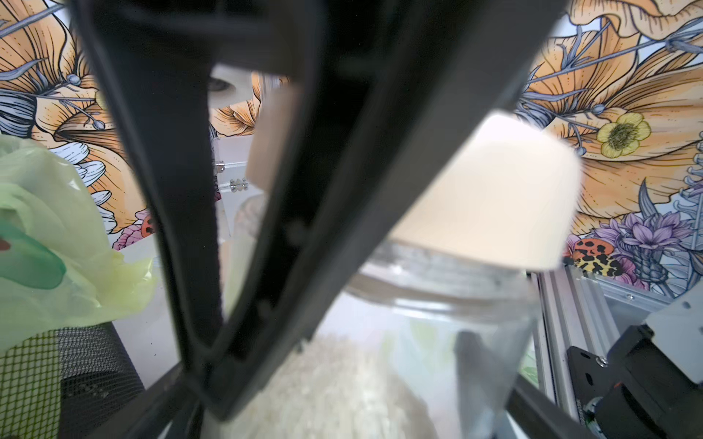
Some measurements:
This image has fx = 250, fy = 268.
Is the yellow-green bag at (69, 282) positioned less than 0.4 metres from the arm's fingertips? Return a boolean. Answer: true
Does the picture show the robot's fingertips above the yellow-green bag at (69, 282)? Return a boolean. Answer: false
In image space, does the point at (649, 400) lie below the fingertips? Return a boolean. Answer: true
